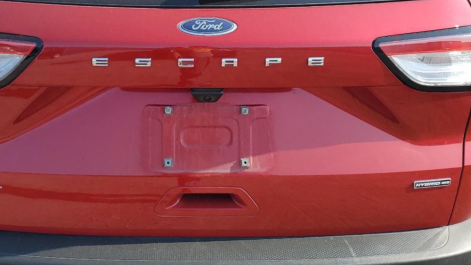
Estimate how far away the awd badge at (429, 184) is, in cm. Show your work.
Opposite edges: (413, 185), (450, 181)
True size ≈ 9.2 cm
Apparent size = √((450 - 413)² + (185 - 181)²) = 37 px
Focal length ≈ 580 px
Depth = focal length · true size / apparent size = 580 · 9.2 / 37 = 144.2 cm
